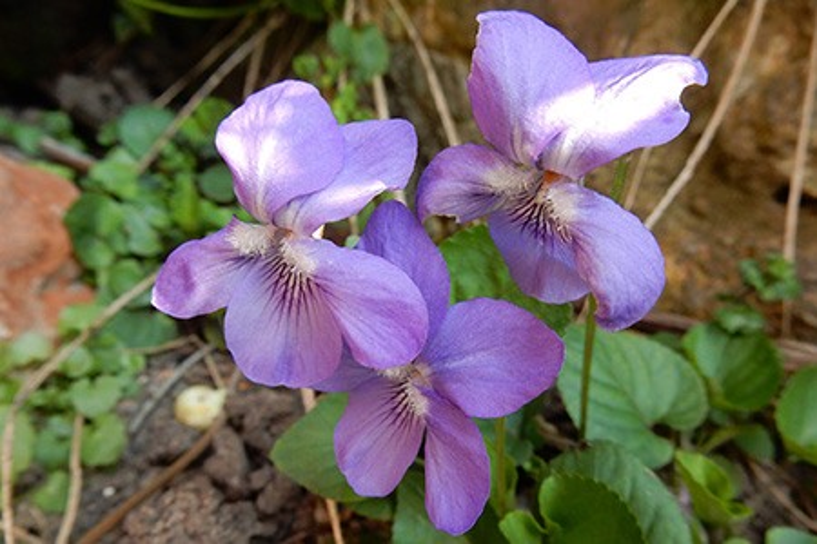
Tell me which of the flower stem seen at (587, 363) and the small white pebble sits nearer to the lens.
The flower stem.
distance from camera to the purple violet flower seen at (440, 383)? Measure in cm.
Approx. 9 centimeters.
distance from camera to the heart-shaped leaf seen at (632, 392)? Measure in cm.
Approx. 12 centimeters.
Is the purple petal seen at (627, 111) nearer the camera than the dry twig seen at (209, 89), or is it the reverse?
The purple petal.
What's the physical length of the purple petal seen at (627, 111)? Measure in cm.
Approx. 1 centimeter.
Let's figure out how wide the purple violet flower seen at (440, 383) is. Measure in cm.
Approx. 2 centimeters.
